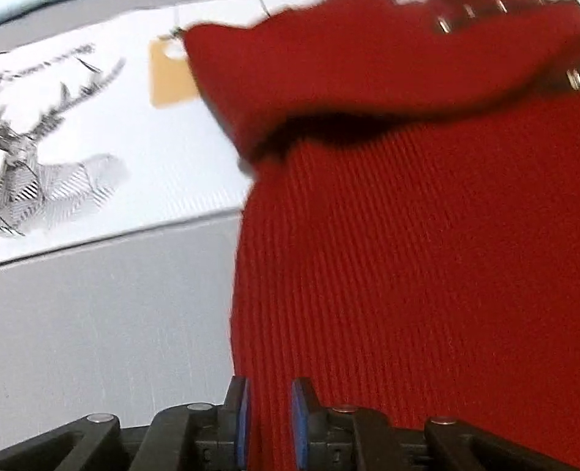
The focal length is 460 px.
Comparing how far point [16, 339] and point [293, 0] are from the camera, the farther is point [293, 0].
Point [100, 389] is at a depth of 24 centimetres.
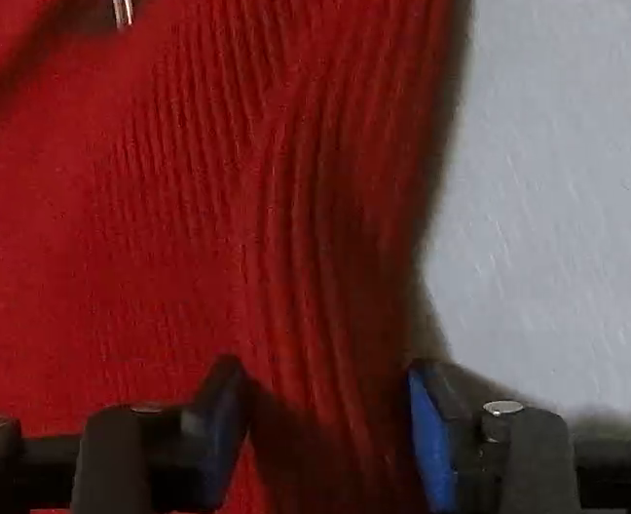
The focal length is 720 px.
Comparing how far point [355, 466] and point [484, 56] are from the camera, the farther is point [484, 56].
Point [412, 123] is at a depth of 18 centimetres.
